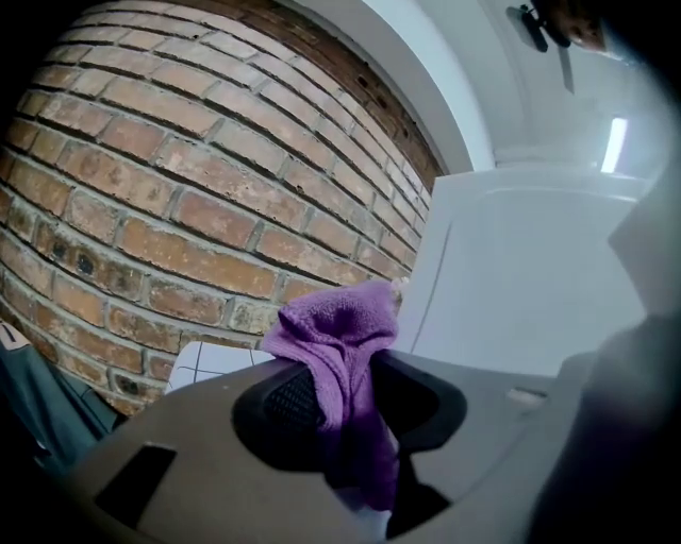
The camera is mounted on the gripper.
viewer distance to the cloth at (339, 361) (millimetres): 80
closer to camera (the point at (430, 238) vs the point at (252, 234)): point at (430, 238)
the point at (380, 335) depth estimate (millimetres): 88
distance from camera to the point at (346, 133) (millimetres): 271
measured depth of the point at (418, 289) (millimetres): 116
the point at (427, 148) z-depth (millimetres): 467
